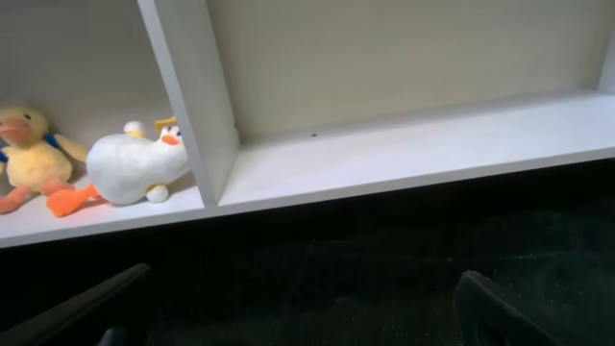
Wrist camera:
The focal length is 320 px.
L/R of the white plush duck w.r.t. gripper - left
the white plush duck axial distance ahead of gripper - 22 cm
